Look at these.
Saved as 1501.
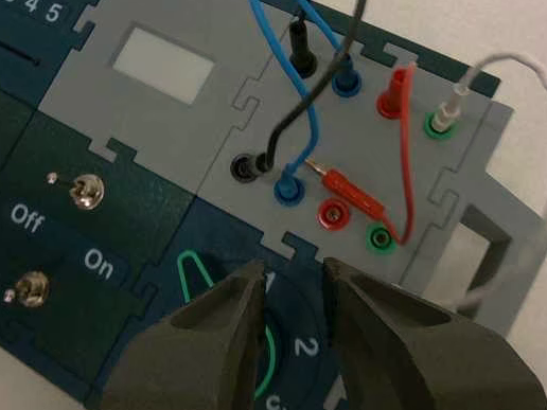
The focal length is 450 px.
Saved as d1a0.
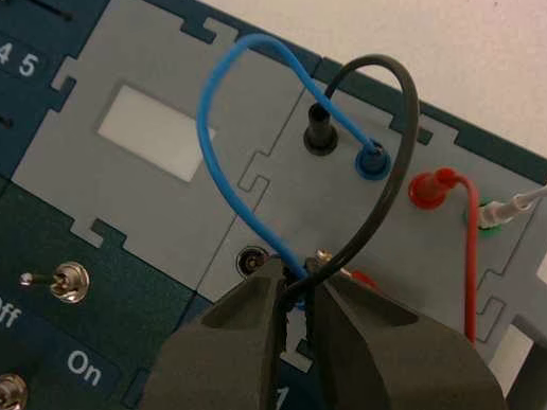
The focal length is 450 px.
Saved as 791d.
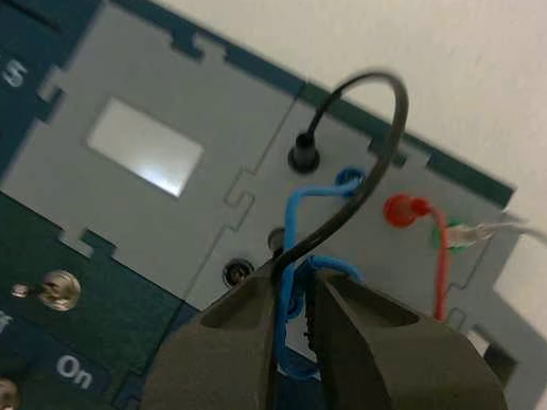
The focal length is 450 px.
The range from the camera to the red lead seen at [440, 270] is 7 inches.
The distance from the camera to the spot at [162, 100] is 8 inches.
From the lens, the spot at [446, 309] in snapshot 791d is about 7 inches away.
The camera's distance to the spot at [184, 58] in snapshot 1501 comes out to 9 inches.
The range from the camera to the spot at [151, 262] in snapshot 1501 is 8 inches.
